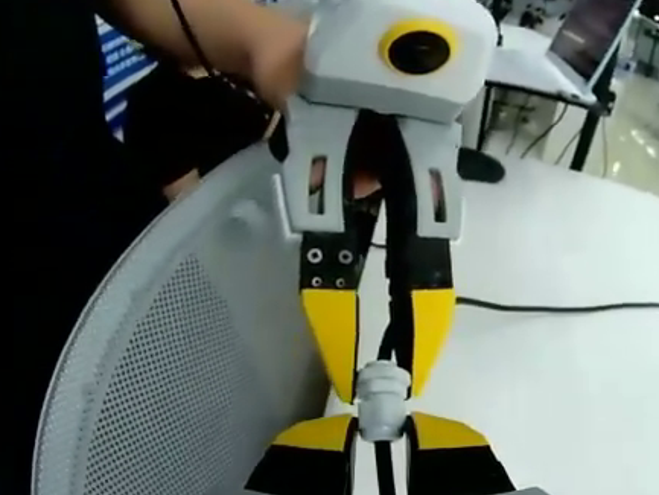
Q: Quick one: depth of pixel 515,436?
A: 205 mm
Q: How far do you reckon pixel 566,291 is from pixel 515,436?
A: 187 mm
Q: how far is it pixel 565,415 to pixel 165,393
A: 334 mm
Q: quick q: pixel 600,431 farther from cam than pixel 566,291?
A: no
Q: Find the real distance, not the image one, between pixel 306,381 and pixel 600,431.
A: 292 mm
